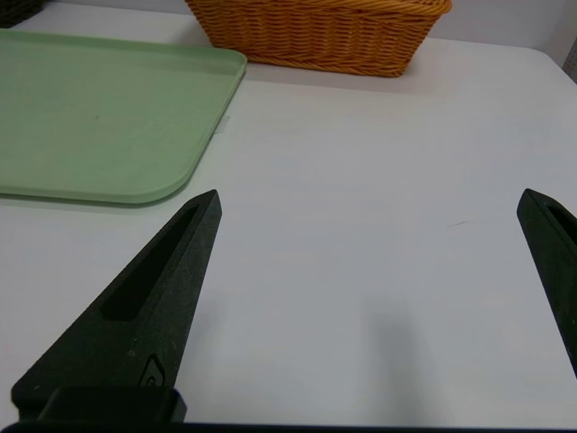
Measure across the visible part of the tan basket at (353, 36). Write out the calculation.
Real size ≈ 23.5 cm
Edge pixels: (209, 38), (423, 38)
Size in the image = 423 − 209 = 214 px
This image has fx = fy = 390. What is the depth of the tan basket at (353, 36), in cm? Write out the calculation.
Depth = focal length × real size ÷ size in the image = 390 × 23.5 ÷ 214 = 42.8 cm
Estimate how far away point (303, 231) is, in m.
0.26
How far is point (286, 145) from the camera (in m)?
0.33
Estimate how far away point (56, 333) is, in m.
0.19
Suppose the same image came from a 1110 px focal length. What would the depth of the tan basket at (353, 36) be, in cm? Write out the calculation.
Depth = focal length × real size ÷ size in the image = 1110 × 23.5 ÷ 214 = 121.9 cm
